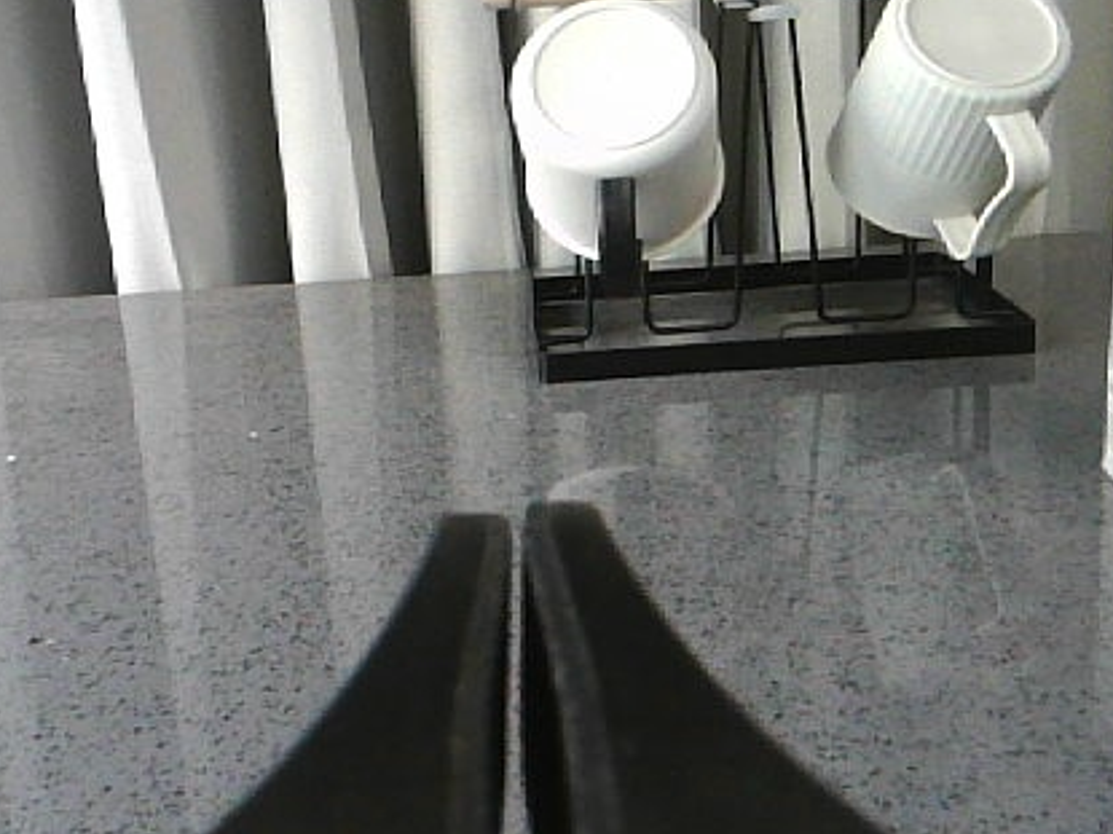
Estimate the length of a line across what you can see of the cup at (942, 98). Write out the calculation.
Physical size: about 8.3 cm
Opposite edges: (862, 65), (1045, 142)
Size in the image = sqrt((1045 - 862)^2 + (142 - 65)^2) = 199 px
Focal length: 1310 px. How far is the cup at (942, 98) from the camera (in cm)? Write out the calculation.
Distance from the camera = focal length * physical size / size in the image = 1310 * 8.3 / 199 = 54.6 cm
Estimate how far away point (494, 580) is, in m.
0.097
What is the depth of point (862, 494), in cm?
47.2
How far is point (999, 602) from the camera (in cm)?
40.0
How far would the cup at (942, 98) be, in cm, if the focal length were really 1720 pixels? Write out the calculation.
Distance from the camera = focal length * physical size / size in the image = 1720 * 8.3 / 199 = 71.7 cm
